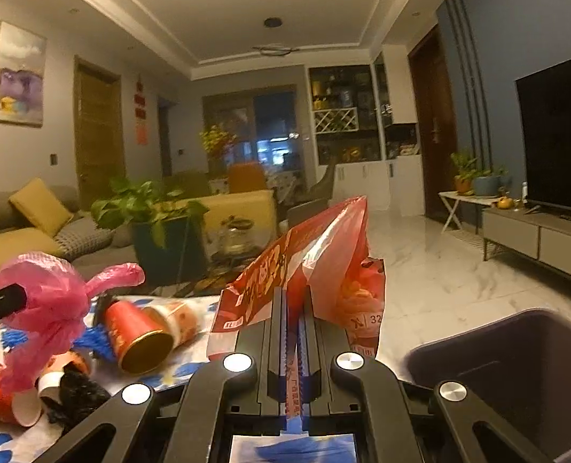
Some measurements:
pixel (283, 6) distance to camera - 3.07 m
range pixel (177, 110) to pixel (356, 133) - 2.91 m
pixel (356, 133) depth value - 4.79 m
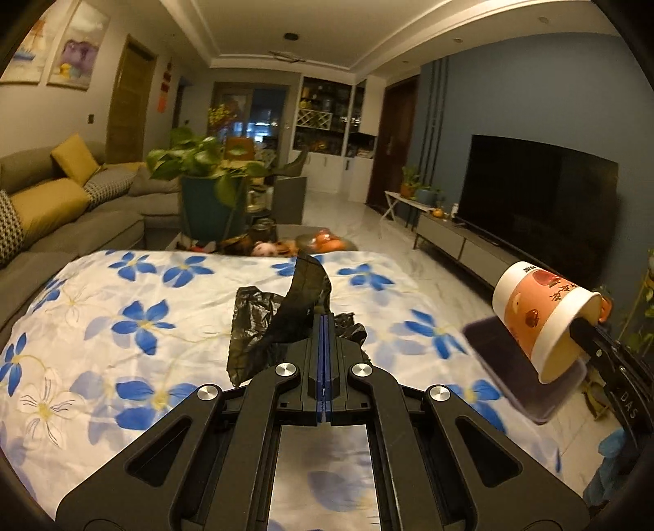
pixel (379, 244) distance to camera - 2.37 m
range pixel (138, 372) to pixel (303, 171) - 4.79 m
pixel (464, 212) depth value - 1.98 m
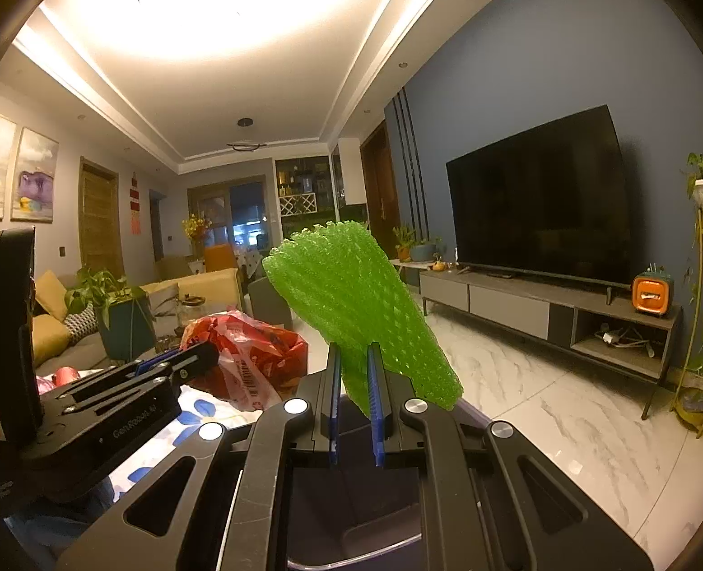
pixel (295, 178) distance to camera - 4.75 m
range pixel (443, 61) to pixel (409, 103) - 0.75 m
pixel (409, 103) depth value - 2.50 m
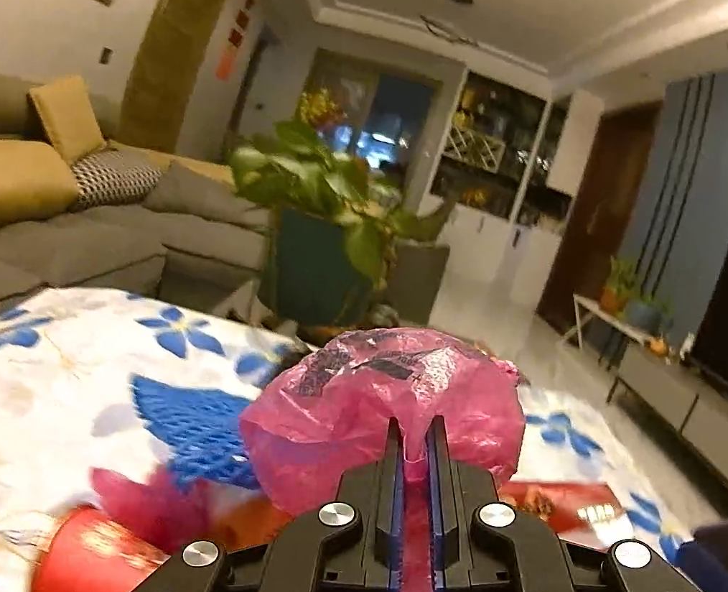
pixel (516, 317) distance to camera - 3.66 m
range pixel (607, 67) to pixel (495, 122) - 1.64 m
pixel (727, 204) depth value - 1.89 m
